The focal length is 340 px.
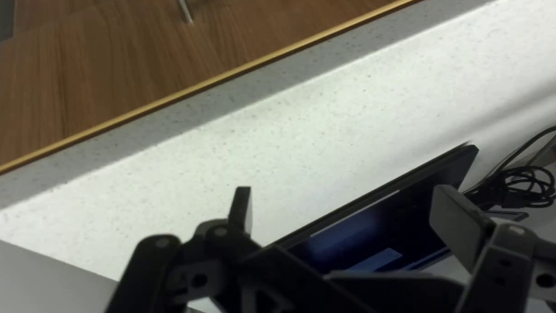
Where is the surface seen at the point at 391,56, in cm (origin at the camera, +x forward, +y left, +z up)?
(24.1, -8.1, 7.1)

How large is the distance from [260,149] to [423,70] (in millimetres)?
146

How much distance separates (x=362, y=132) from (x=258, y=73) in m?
0.123

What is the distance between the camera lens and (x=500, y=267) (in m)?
0.090

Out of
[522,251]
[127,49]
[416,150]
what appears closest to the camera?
[522,251]

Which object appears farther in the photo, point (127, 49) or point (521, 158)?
point (521, 158)

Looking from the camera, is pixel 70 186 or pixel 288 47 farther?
pixel 288 47

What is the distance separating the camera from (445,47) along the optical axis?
257mm

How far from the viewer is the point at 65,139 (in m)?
0.231

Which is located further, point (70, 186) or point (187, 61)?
point (187, 61)

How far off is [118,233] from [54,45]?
0.173 metres

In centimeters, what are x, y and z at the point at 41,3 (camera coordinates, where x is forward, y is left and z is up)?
(37.8, 26.9, 17.4)

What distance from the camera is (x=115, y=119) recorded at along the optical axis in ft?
0.768

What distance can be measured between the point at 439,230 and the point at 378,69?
0.135 metres

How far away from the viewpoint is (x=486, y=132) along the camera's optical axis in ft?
1.460

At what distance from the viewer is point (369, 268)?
2.024ft

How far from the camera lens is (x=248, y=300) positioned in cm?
9.7

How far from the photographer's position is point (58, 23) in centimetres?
30.8

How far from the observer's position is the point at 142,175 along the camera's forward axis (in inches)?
9.22

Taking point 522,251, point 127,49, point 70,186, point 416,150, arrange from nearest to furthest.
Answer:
point 522,251 → point 70,186 → point 127,49 → point 416,150

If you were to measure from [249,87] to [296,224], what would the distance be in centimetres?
24.3

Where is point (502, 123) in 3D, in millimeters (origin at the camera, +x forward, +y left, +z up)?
(441, -294, 43)

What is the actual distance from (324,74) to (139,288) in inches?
7.09
